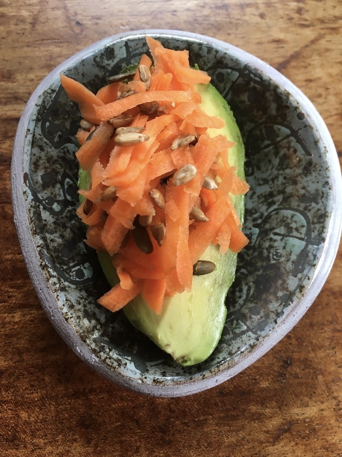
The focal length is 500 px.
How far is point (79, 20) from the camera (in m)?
0.23
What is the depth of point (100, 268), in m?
0.20
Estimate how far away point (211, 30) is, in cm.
24.0
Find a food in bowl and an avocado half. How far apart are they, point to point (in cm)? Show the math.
Food in bowl: pixel (163, 198), depth ≈ 17.2 cm
Avocado half: pixel (210, 289), depth ≈ 18.8 cm
Offset in the image plane ≈ 3.7 cm
Depth offset = 18.8 - 17.2 = 1.6 cm
Total distance = sqrt(offset in the image plane^2 + depth offset^2) = sqrt(3.7^2 + 1.6^2) = 4.0 cm
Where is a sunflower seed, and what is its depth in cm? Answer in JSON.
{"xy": [130, 139], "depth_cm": 16.7}
